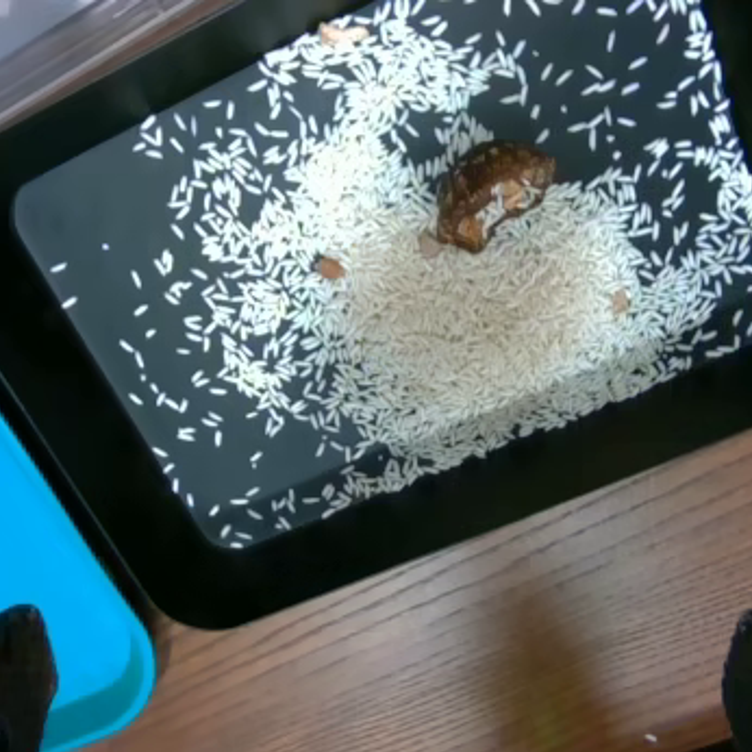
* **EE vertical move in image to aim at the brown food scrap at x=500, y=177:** up
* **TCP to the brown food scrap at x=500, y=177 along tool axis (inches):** 6.5
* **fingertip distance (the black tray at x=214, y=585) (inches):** 8.3
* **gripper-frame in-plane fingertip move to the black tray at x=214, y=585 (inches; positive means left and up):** [2.8, -4.8]
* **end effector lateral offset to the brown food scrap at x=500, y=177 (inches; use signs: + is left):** -1.4
